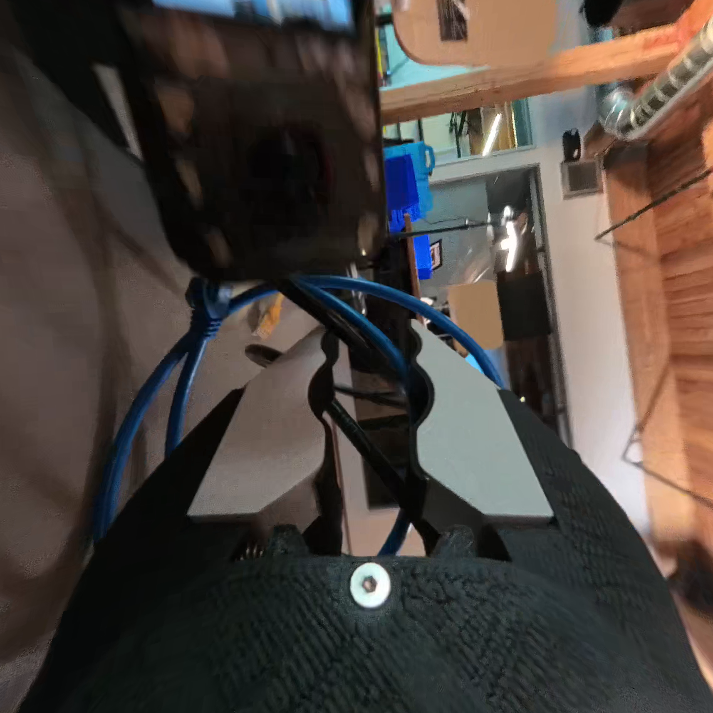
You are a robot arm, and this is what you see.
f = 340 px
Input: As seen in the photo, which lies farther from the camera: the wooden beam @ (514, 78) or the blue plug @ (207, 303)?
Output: wooden beam
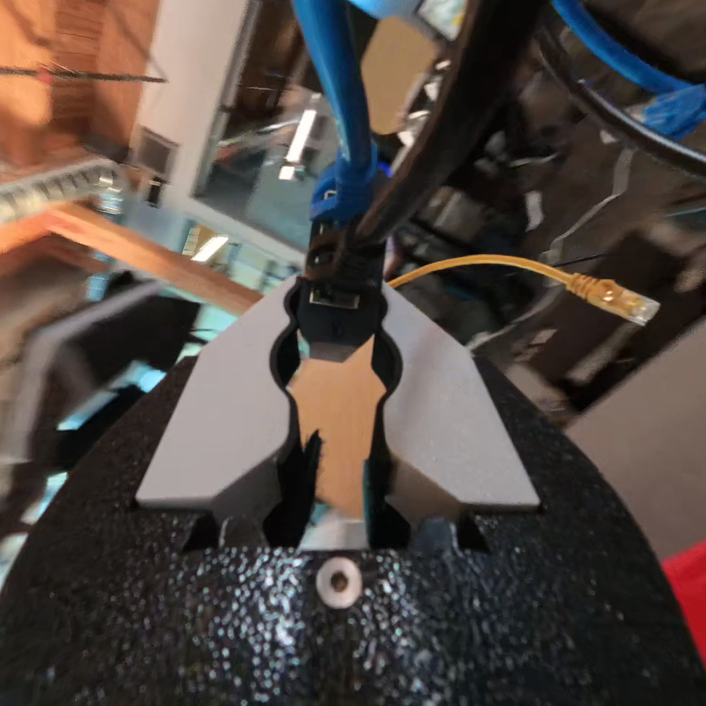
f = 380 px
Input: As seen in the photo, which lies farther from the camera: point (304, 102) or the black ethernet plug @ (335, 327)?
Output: point (304, 102)
